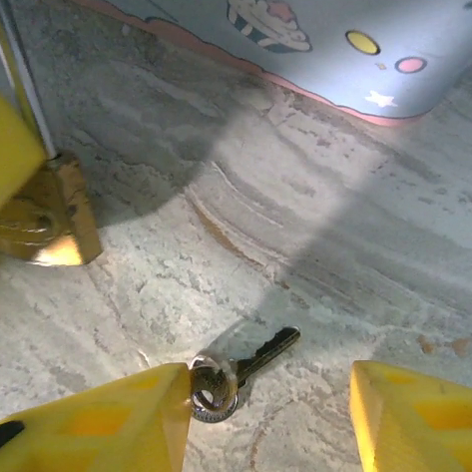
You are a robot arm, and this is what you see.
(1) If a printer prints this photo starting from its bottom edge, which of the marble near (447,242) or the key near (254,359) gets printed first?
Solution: the key
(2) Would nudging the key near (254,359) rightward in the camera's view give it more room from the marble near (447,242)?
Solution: no
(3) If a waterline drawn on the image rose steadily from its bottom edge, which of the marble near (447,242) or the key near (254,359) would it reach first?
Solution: the key
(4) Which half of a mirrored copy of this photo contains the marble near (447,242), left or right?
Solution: left
